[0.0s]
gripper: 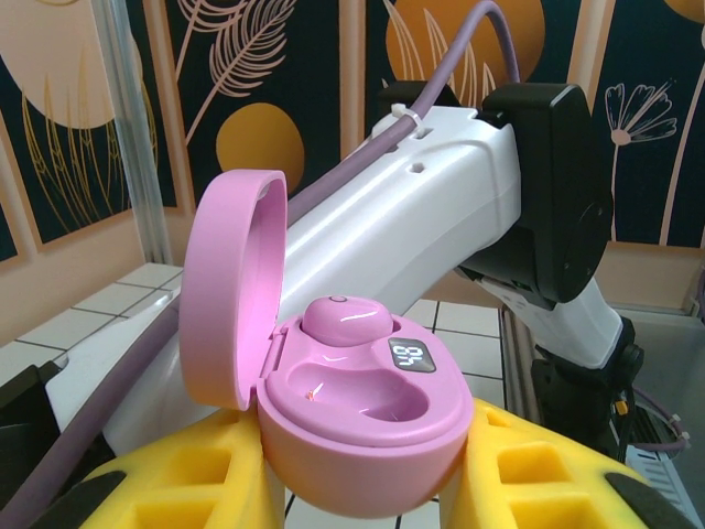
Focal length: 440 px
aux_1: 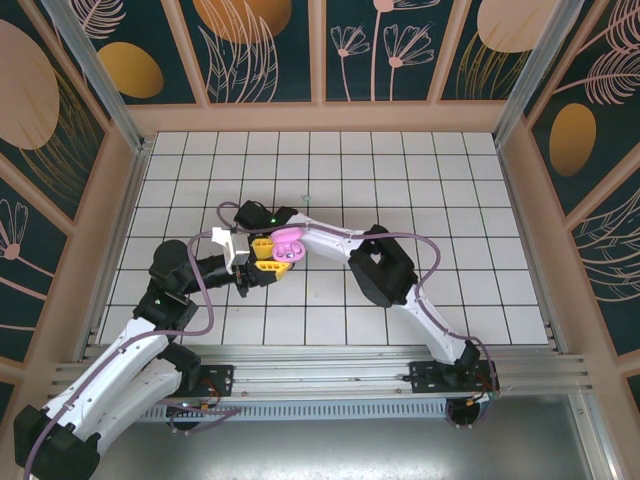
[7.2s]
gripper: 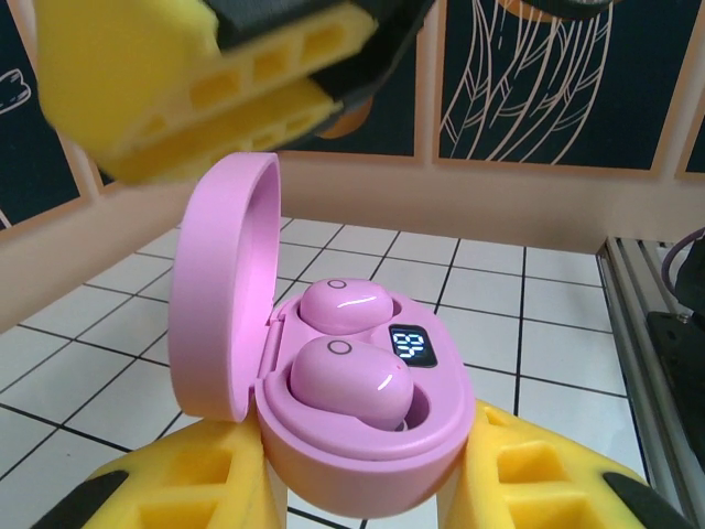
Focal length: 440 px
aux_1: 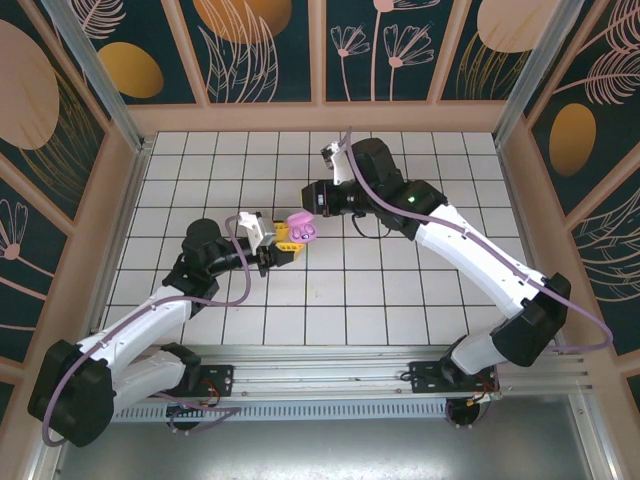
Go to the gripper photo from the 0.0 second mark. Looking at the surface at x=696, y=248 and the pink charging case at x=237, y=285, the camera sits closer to the pink charging case at x=237, y=285.
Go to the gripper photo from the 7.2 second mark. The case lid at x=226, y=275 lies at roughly 6.0 centimeters from the camera.
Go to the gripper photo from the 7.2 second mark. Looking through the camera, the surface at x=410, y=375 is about 7.3 centimeters away.
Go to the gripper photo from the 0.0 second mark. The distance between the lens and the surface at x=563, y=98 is 15.8 centimeters.
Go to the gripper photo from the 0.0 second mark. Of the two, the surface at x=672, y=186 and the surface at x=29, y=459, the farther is the surface at x=672, y=186.
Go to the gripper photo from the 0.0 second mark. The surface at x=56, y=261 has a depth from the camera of 71.6 centimeters.
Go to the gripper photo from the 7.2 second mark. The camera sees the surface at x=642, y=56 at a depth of 56.6 centimeters.
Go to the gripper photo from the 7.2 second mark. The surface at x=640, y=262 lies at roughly 62.1 centimeters from the camera.
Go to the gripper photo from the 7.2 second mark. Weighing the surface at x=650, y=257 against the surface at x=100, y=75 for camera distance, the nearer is the surface at x=100, y=75.
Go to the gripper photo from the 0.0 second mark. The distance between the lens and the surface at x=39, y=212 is 67.8 centimeters.
